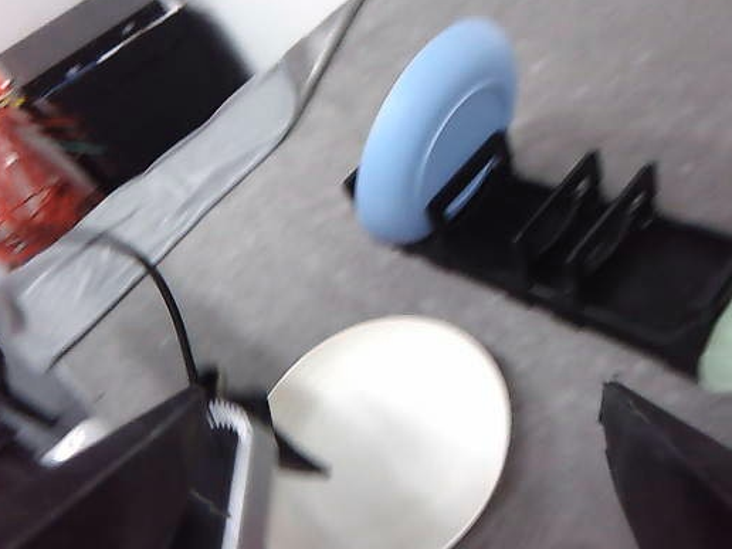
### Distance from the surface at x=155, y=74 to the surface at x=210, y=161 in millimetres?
1021mm

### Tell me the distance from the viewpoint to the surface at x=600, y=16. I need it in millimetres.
About 736mm from the camera.

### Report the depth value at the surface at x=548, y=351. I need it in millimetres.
Close to 474mm.

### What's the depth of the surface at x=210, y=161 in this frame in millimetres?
I'd say 871mm.

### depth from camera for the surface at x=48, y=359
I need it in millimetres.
Maybe 713mm.

